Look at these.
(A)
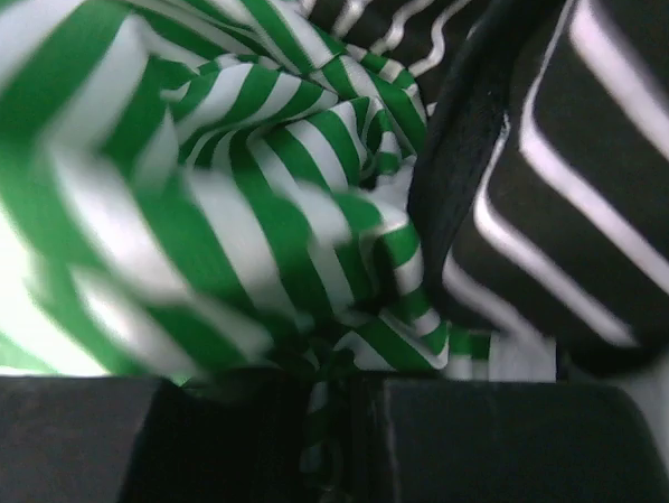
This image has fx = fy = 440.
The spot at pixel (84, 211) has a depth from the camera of 70 millimeters.
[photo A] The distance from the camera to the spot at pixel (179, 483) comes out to 35 millimeters.
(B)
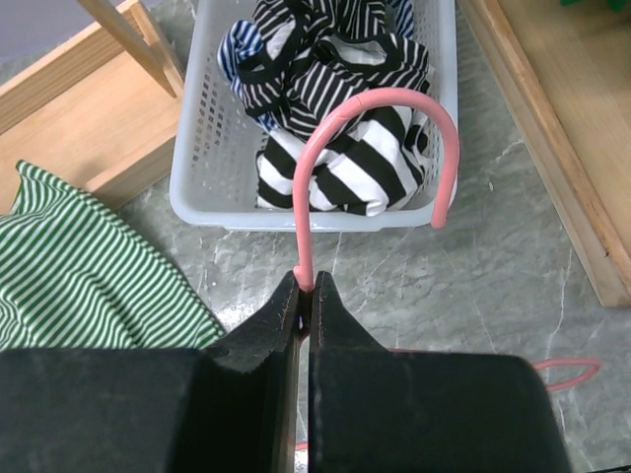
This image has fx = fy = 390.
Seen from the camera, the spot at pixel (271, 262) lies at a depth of 446 millimeters.
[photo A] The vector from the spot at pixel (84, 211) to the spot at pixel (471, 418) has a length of 65 millimeters.
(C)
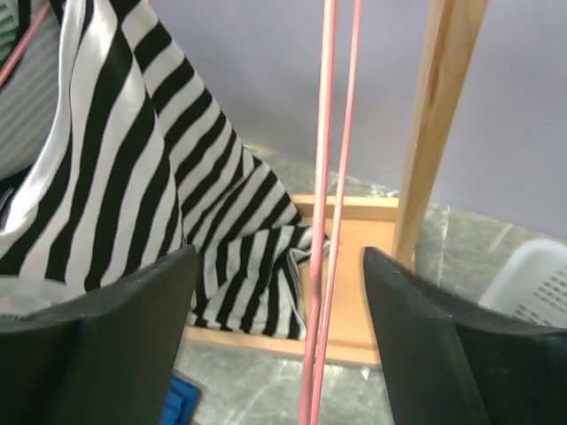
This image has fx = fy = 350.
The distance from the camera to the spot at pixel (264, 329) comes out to 503 millimeters.
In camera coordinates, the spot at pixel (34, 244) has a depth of 222 millimeters.
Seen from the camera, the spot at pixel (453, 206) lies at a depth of 557 millimeters.
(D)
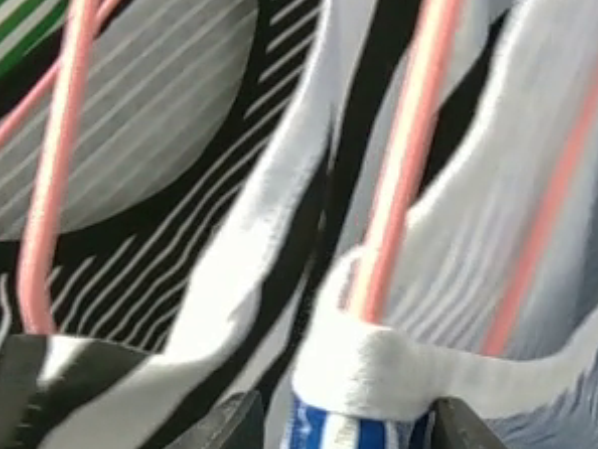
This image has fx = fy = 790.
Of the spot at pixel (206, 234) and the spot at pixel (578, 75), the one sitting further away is the spot at pixel (206, 234).
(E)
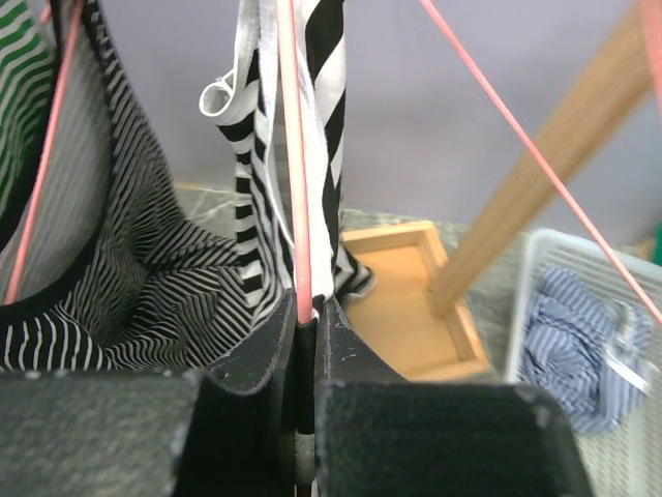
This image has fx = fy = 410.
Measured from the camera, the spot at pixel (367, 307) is 602 millimeters away.
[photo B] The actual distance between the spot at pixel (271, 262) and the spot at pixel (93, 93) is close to 382 millimeters.
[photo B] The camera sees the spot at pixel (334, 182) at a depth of 324 millimeters.
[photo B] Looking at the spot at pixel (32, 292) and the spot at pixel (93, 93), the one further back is the spot at pixel (93, 93).
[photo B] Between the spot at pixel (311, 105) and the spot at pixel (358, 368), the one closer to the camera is the spot at pixel (358, 368).
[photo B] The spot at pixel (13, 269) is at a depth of 437 millimeters.
